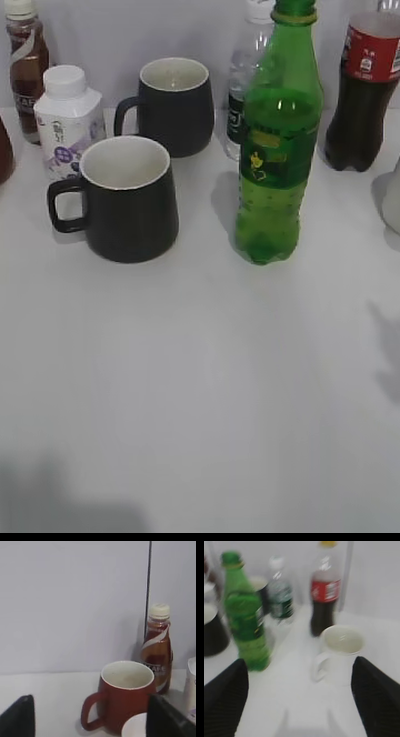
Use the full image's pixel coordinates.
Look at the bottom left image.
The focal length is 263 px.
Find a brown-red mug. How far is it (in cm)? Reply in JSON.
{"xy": [121, 695], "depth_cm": 35.3}
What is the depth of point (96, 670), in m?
0.554
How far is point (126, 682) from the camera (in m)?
0.419
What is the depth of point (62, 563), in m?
0.467
